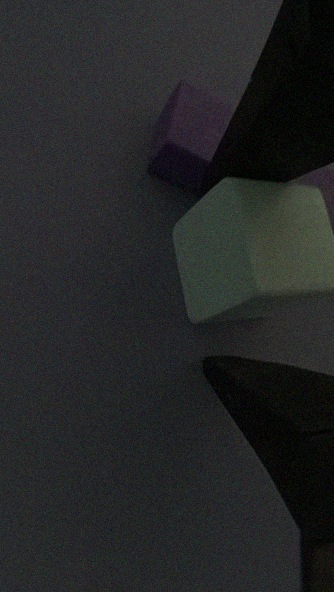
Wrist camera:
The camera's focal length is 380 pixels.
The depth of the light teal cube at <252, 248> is 86 millimeters.
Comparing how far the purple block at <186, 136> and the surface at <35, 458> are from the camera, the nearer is the surface at <35, 458>.
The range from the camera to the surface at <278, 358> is 123 millimeters.
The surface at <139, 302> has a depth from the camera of 104 millimeters.
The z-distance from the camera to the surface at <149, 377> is 98 millimeters.
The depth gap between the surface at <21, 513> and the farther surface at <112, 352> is 21 millimeters.
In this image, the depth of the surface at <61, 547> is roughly 76 millimeters.
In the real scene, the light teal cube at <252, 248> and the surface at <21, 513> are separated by 75 millimeters, point to point.
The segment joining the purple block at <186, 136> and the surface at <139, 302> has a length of 51 millimeters.
